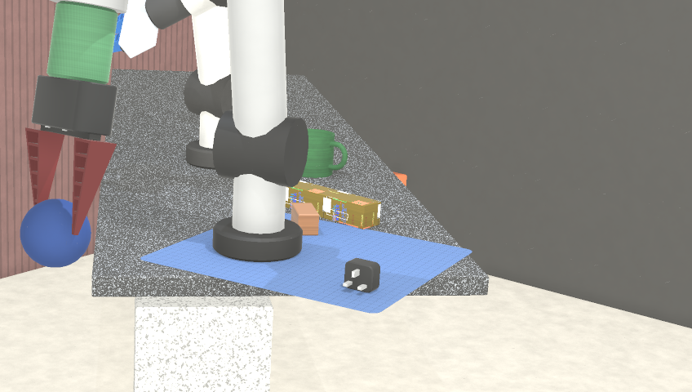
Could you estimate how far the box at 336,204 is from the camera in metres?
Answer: around 1.9 metres
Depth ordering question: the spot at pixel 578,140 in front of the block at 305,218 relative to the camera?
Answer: nope
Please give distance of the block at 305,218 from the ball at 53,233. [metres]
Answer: around 0.7 metres
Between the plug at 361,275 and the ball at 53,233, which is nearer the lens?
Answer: the ball
